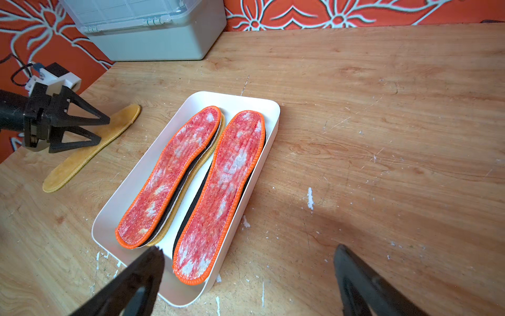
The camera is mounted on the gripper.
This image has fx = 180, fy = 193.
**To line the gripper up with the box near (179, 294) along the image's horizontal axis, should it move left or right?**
left

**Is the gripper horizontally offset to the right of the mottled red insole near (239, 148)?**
yes

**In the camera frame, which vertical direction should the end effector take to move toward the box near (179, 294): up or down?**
down

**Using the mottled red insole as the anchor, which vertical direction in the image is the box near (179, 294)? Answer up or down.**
down

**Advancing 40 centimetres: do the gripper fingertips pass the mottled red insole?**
yes

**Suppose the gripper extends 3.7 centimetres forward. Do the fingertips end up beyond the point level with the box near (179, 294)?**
no

